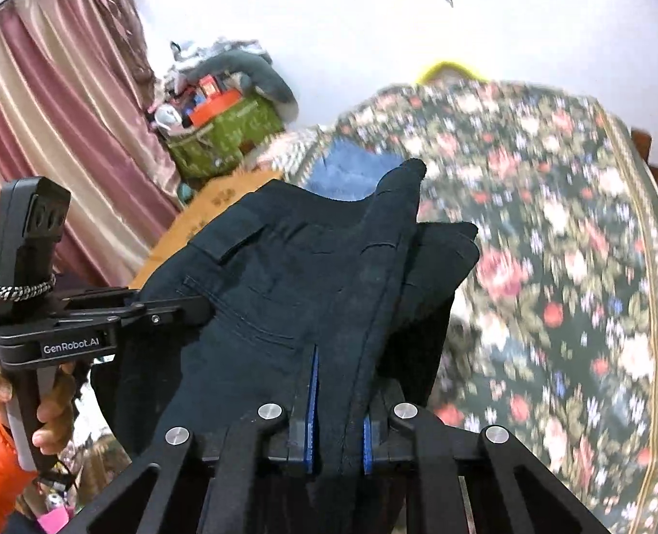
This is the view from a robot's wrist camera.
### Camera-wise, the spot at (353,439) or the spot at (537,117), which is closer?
The spot at (353,439)

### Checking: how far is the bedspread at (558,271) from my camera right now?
26.7 centimeters

